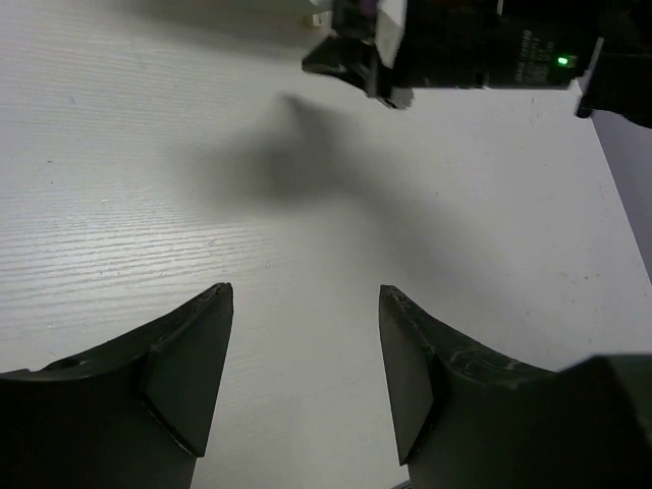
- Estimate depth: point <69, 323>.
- Depth: 257 mm.
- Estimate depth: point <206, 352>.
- Depth: 117 mm.
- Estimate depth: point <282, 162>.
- Depth: 364 mm.
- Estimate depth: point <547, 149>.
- Depth: 587 mm.
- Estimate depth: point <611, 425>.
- Depth: 36 mm.
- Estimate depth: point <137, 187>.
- Depth: 298 mm.
